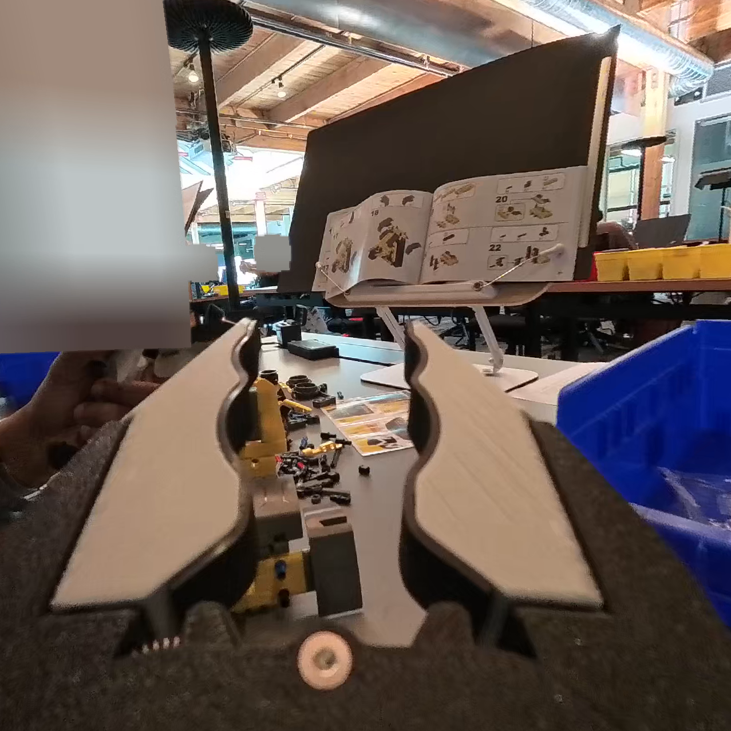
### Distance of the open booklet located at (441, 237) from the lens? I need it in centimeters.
About 57.6 cm

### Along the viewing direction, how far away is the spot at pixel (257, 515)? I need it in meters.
About 0.230 m

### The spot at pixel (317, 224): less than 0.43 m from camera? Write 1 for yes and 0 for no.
0

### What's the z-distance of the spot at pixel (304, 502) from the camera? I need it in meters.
About 0.354 m

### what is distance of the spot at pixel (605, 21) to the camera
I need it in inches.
About 155.3 in

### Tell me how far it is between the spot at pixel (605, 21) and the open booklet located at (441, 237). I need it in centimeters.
About 464.6 cm

